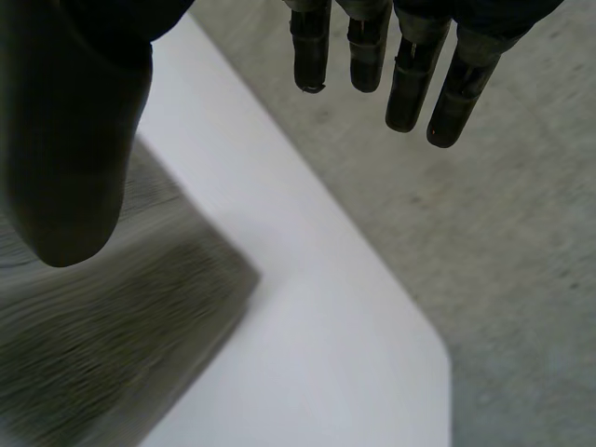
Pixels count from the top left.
**Between the spot at pixel (563, 85) and the spot at pixel (410, 311), which is nearer the lens?**
the spot at pixel (563, 85)

**Is the distance from the camera to the spot at pixel (349, 386) smaller than the distance from the camera to the spot at pixel (510, 275)? Write 1 for yes and 0 for no.**
1

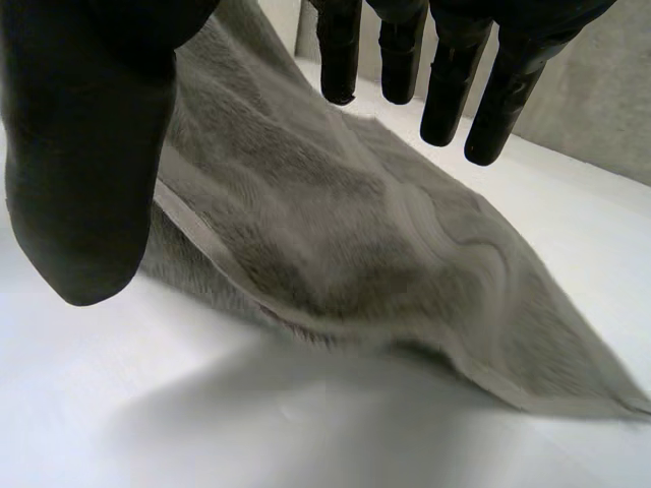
**Between the spot at pixel (365, 343) and the spot at pixel (541, 102), which is nearer the lens?**
the spot at pixel (365, 343)

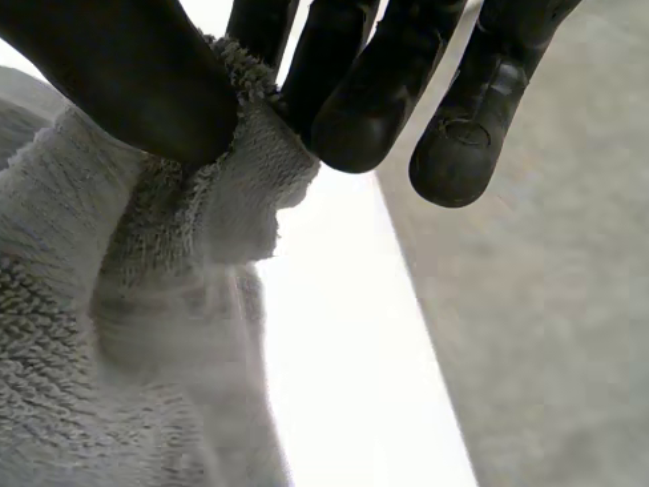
**Between the spot at pixel (386, 254) and the spot at pixel (637, 381), which is nearer the lens?**
the spot at pixel (637, 381)

